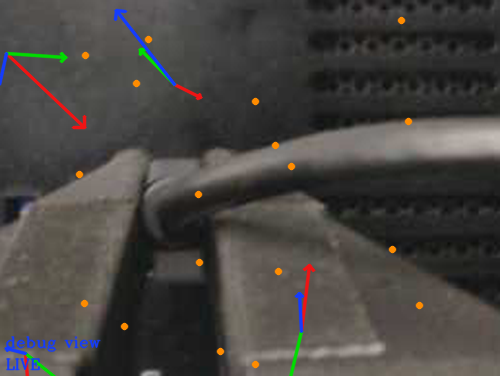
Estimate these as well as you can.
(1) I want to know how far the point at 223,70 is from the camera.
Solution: It's roughly 187 mm from the lens.
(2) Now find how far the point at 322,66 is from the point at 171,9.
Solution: The distance is about 24 mm.
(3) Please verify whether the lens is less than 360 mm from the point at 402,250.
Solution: yes
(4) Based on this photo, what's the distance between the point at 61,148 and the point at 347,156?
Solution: approx 71 mm
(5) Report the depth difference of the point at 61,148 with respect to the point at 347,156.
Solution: Something like 61 mm.
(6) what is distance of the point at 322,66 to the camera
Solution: 190 mm.
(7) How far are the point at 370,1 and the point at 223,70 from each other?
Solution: 26 mm
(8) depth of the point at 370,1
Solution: It's about 195 mm away.
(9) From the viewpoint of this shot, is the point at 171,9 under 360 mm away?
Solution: yes
